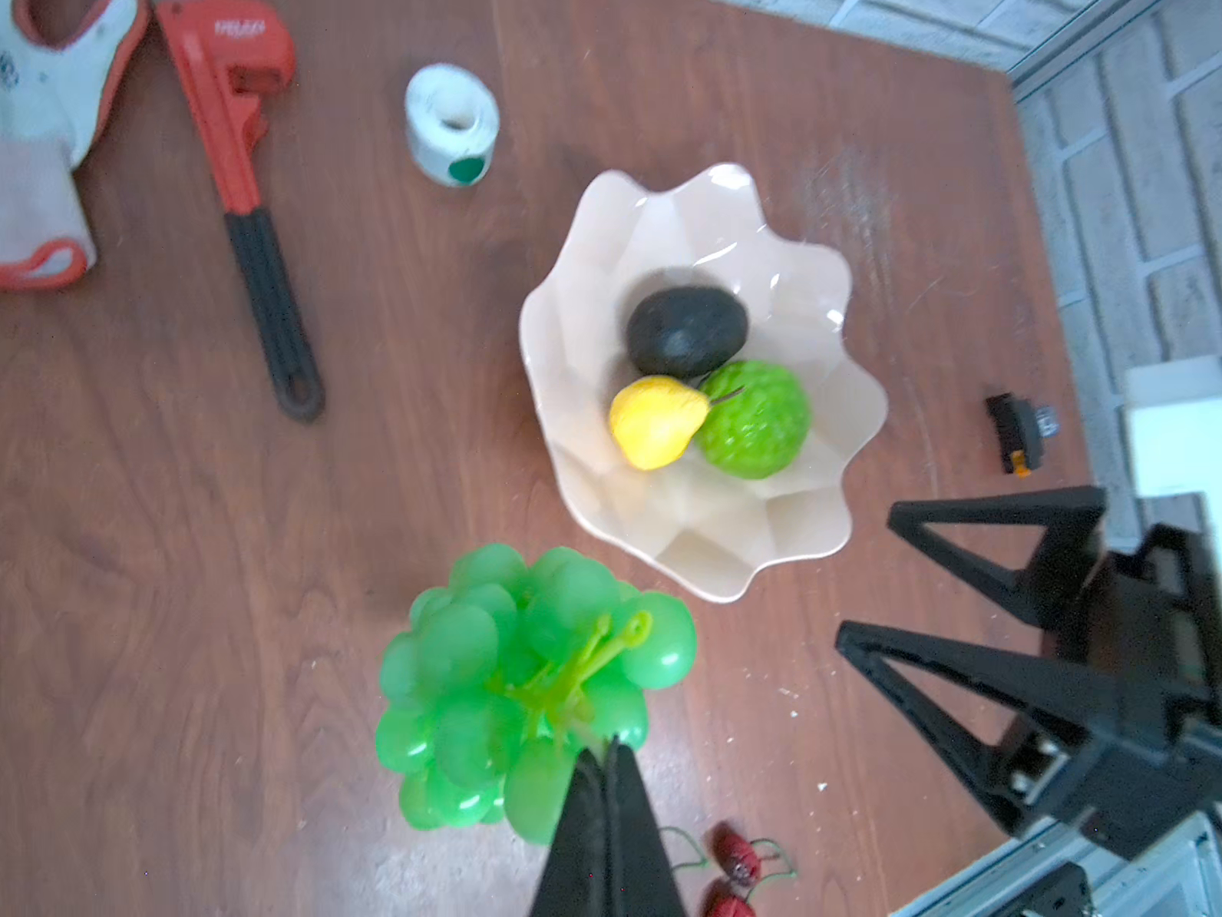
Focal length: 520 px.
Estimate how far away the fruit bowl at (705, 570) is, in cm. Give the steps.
Actual span ≈ 24.0 cm
Edge pixels: (649, 191), (760, 571)
Span in pixels = √((760 − 649)² + (571 − 191)²) = 396 px
Depth = focal length × actual span ÷ span in pixels = 520 × 24.0 ÷ 396 = 31.5 cm
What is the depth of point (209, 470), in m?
0.273
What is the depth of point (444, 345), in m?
0.325
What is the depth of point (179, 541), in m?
0.264
